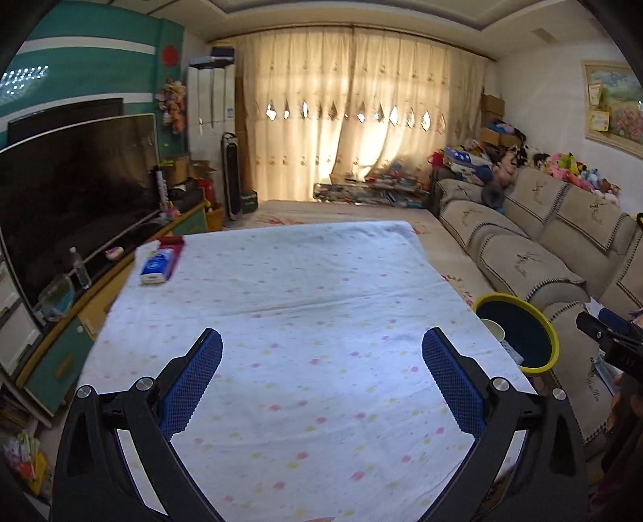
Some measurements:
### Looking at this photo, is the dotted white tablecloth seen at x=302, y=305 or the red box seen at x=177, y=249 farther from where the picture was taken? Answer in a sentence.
For the dotted white tablecloth seen at x=302, y=305 versus the red box seen at x=177, y=249, the deeper object is the red box.

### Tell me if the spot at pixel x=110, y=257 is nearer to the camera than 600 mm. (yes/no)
no

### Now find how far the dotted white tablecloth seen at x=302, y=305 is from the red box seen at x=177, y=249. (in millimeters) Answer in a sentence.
A straight line from the red box seen at x=177, y=249 to the dotted white tablecloth seen at x=302, y=305 would be 313 mm long.

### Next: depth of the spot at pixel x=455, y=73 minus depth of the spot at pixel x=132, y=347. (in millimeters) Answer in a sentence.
The distance from the camera to the spot at pixel x=455, y=73 minus the distance to the spot at pixel x=132, y=347 comes out to 1690 mm.

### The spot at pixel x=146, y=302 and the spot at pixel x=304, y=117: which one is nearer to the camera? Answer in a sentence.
In the depth comparison of the spot at pixel x=146, y=302 and the spot at pixel x=304, y=117, the closer one is the spot at pixel x=146, y=302.

